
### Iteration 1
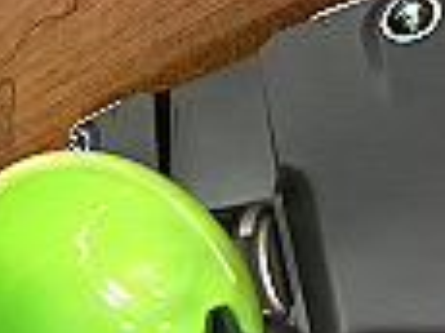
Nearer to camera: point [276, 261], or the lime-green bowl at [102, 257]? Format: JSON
{"answer": "lime-green bowl at [102, 257]"}

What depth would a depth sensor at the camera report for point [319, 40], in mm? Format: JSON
{"answer_mm": 463}

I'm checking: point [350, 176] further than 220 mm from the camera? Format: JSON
{"answer": true}

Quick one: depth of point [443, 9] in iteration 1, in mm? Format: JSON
{"answer_mm": 402}


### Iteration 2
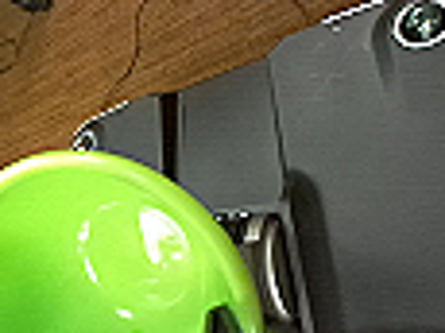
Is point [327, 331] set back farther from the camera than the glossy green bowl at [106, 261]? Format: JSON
{"answer": true}

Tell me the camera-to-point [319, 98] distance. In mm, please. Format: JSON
{"answer_mm": 451}


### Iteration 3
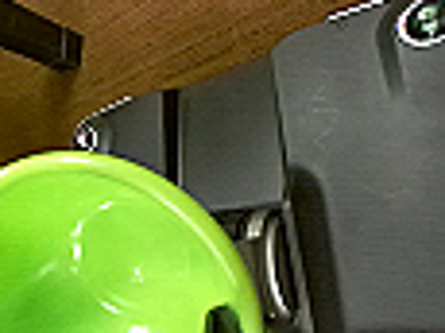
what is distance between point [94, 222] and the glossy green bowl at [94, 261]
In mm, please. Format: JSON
{"answer_mm": 19}

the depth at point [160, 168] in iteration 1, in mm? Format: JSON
{"answer_mm": 576}

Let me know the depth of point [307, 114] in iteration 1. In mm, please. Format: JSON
{"answer_mm": 451}

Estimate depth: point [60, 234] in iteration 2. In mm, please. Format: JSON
{"answer_mm": 145}

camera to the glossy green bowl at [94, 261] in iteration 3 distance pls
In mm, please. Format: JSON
{"answer_mm": 146}

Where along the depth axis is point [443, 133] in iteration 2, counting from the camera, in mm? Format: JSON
{"answer_mm": 391}

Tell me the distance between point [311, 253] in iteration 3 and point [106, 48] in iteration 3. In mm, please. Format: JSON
{"answer_mm": 724}

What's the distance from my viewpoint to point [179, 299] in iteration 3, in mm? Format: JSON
{"answer_mm": 139}

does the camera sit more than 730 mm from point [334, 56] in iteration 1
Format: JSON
{"answer": false}

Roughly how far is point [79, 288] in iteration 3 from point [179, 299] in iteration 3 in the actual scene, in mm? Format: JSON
{"answer_mm": 46}

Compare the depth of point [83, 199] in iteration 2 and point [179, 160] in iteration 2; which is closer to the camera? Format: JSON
{"answer": "point [83, 199] in iteration 2"}

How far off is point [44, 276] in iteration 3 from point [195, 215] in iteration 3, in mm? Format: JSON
{"answer_mm": 80}

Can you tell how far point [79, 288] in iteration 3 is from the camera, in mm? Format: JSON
{"answer_mm": 147}

